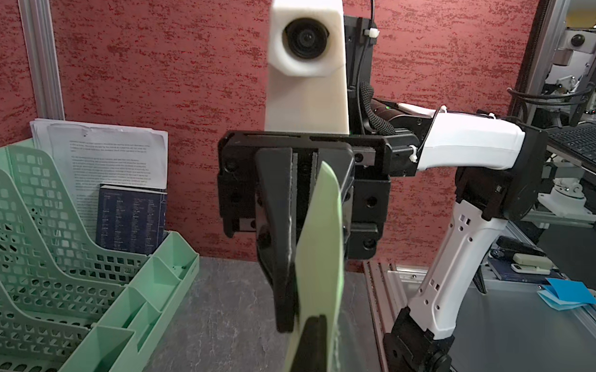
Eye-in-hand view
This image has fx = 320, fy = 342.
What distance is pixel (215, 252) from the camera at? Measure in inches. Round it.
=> 34
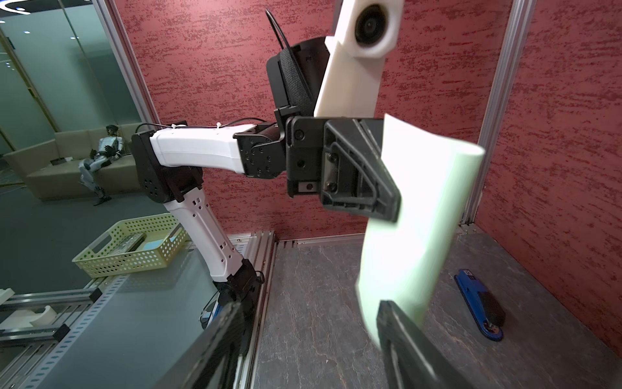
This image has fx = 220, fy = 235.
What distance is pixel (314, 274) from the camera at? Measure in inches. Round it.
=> 26
